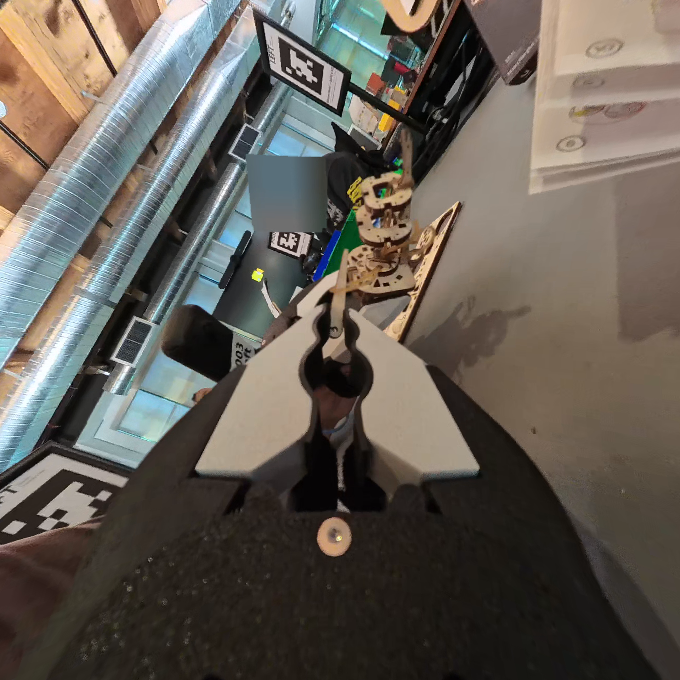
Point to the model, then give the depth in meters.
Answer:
(384, 235), 0.149 meters

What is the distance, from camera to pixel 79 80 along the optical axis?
261.0 cm

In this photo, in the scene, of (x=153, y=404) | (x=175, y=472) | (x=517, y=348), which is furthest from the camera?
(x=153, y=404)

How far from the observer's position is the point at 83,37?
2.50 meters

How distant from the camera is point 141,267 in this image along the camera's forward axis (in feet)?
13.42

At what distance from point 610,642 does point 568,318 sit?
0.12 meters

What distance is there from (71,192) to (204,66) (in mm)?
2730

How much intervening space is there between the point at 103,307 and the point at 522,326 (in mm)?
3981

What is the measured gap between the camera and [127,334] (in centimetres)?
410.9

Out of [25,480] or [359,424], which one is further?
[25,480]

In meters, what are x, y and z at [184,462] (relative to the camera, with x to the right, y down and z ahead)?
(-0.036, 0.028, 0.066)

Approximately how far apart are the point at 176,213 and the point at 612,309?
5240 millimetres

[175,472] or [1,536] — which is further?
[1,536]

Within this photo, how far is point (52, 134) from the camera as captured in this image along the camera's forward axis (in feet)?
8.51

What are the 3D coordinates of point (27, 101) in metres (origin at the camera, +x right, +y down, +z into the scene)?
(-2.532, -1.935, 2.314)

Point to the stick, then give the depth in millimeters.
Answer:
(338,294), 155 millimeters

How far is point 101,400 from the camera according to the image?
4.40 metres

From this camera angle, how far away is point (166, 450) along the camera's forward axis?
2.69 inches

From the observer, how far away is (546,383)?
12.3cm
